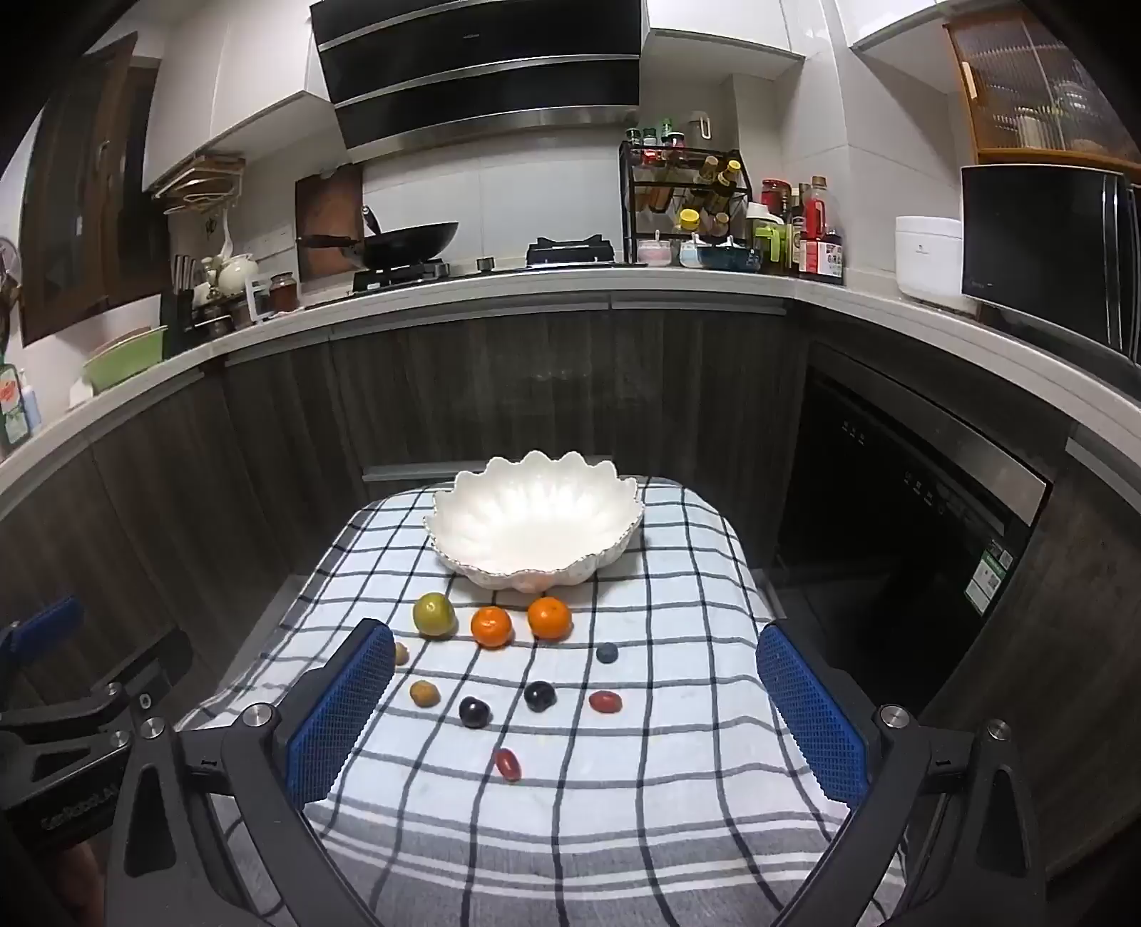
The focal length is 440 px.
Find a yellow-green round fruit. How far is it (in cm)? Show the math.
Position in the image: (433, 616)
Endpoints: (428, 593), (439, 636)
Size in pixels = √((439 - 428)² + (636 - 593)²) = 44 px
Physical size ≈ 4.7 cm
Distance = focal length · physical size / size in pixels = 440 · 4.7 / 44 = 47.0 cm
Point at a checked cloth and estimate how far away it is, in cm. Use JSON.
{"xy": [683, 806], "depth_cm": 26.5}
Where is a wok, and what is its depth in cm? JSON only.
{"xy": [406, 246], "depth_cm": 88.9}
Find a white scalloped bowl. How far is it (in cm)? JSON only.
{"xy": [536, 523], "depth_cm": 64.2}
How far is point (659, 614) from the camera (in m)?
0.47
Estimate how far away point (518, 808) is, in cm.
27.9
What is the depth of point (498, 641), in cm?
43.5
